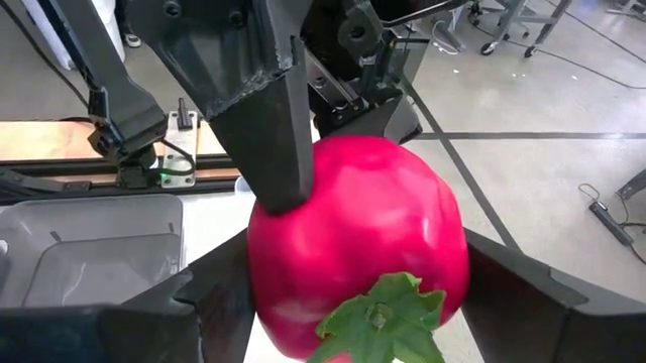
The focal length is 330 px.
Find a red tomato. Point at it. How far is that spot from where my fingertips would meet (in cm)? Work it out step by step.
Where the fingertips would meet: pixel (356, 238), depth ≈ 10.9 cm
Red tomato: pixel (375, 226), depth ≈ 7.5 cm
Ahead = object depth − fingertip depth = 7.5 − 10.9 = -3.4 cm
Right of the fingertips ≈ 0.1 cm
Down from the fingertips ≈ -0.9 cm
Total distance = √(ahead² + right² + down²) = √((-3.4)² + 0.1² + (-0.9)²) = 3.5 cm
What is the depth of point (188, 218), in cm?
49.8
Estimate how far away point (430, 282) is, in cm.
7.6
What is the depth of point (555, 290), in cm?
6.5
